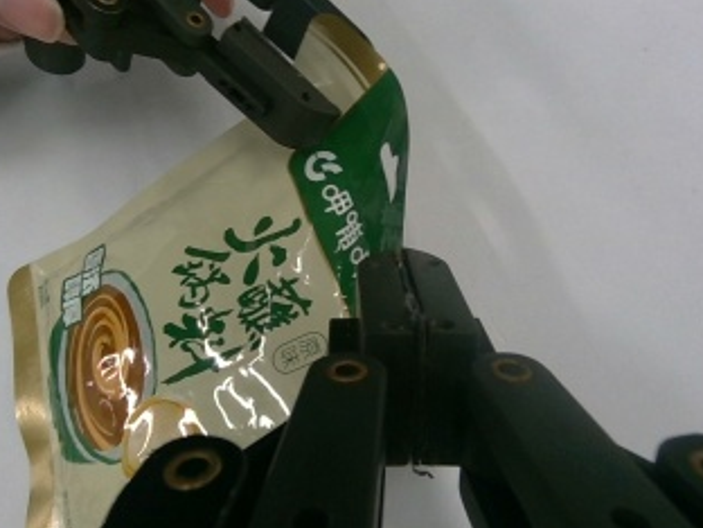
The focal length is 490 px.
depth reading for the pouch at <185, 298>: 0.169 metres.
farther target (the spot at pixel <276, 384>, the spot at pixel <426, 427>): The spot at pixel <276, 384>.
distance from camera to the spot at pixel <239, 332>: 0.160 metres.
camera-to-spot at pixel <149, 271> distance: 0.177 metres.
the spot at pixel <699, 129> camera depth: 0.175 metres.
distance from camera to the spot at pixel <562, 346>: 0.157 metres.
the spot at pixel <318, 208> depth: 0.160 metres.
